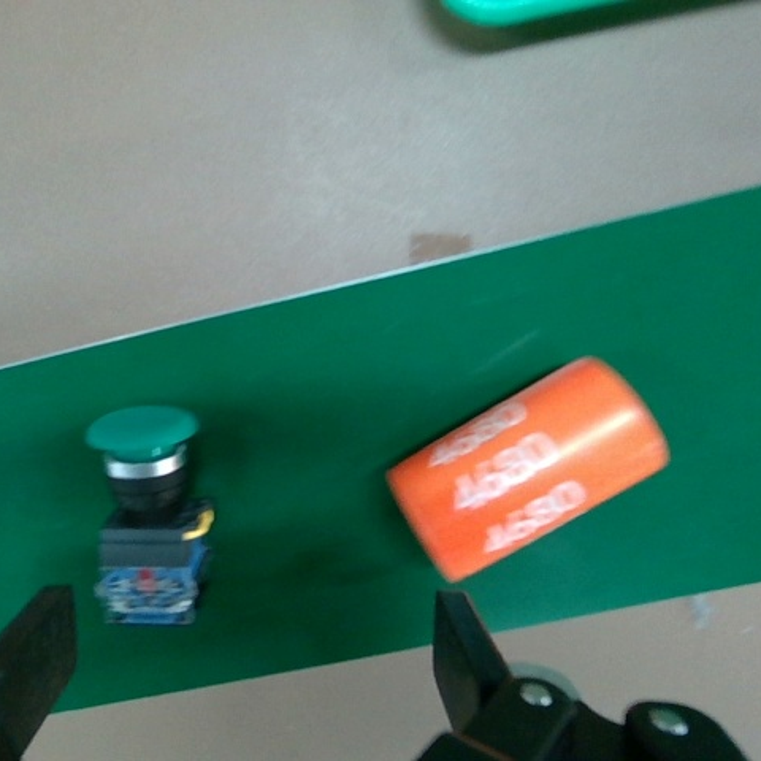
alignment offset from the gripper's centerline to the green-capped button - Left: 2 inches, then up: 1 inch.
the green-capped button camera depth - 9 inches.
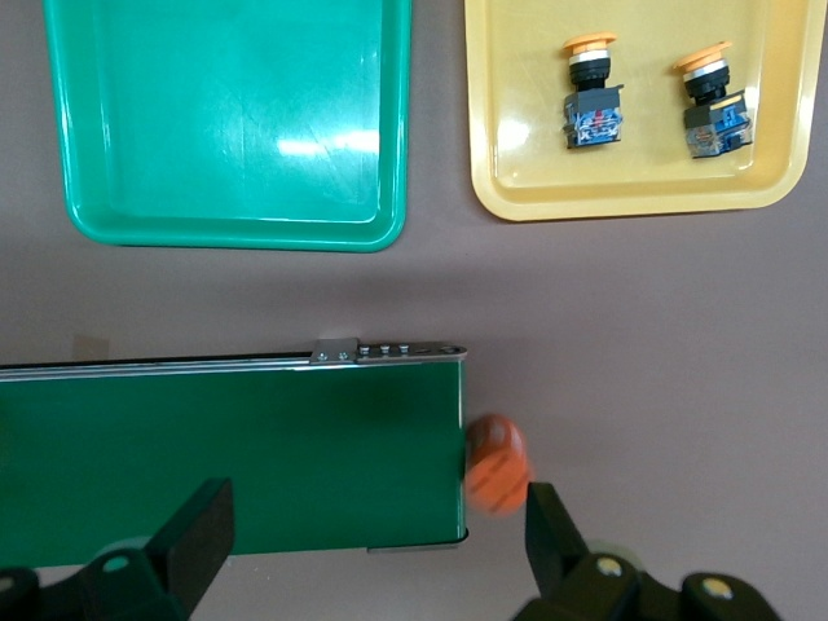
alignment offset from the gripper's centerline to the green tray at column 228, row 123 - Left: 5 inches, then up: 7 inches.
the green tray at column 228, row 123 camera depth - 15 inches.
